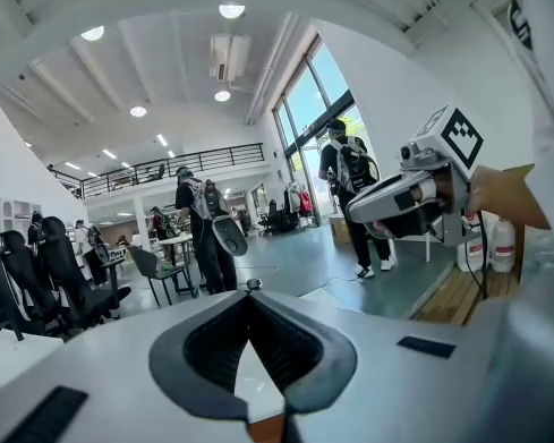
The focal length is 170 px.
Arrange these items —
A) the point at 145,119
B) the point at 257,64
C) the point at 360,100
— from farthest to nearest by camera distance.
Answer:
1. the point at 145,119
2. the point at 257,64
3. the point at 360,100

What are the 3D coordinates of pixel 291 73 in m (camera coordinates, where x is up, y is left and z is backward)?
(4.011, -0.536, -3.721)

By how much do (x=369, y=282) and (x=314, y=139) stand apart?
154.40 inches

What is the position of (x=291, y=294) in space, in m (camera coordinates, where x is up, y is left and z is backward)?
(-0.765, -0.165, -1.761)

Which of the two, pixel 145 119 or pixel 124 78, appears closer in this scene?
pixel 124 78

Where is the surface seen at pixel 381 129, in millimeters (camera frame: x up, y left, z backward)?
(1375, -1661, -2286)

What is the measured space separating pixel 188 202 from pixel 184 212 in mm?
118

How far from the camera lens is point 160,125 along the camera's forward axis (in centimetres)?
492.8

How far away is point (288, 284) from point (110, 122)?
8123 millimetres

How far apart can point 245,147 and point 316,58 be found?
3861 millimetres

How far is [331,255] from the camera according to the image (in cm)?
263.4

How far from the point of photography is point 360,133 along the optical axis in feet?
9.759

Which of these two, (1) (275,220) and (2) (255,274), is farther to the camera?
(1) (275,220)

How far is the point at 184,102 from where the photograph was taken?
499.5cm

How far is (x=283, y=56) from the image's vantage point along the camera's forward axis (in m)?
3.292

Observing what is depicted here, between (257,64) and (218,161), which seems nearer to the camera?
(257,64)

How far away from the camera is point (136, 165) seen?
4.818m

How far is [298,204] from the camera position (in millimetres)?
4914

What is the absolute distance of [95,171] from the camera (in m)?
4.789

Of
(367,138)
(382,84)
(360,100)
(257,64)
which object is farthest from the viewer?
(257,64)

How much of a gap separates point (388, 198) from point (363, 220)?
3.8 cm

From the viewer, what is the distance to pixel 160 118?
4.821 meters

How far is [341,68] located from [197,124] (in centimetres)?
522.4
